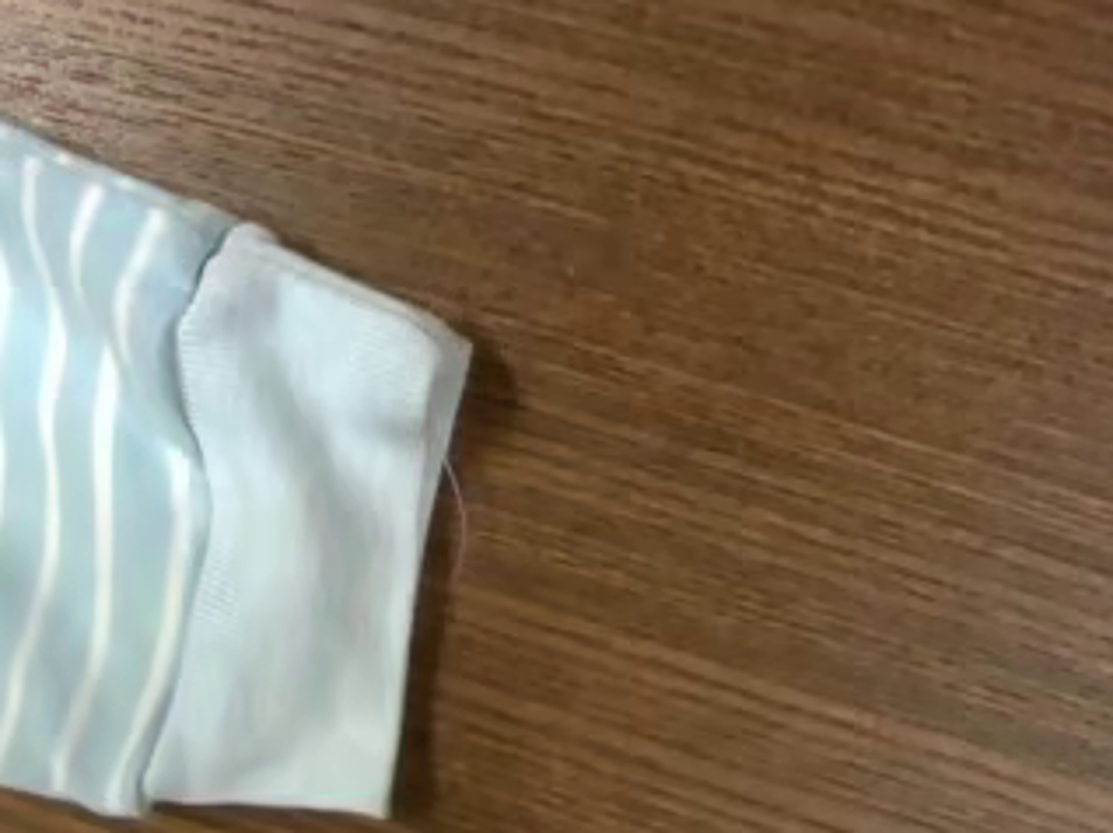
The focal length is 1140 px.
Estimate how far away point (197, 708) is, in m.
0.156
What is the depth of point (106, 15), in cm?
14.4
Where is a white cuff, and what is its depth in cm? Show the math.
Location: (302, 526)
Endpoints: (289, 807), (329, 270)
Apparent size = sqrt((329 - 289)^2 + (807 - 270)^2) = 538 px
Actual size: about 7.2 cm
Distance = focal length * actual size / apparent size = 1140 * 7.2 / 538 = 15.3 cm
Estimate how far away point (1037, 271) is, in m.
0.128
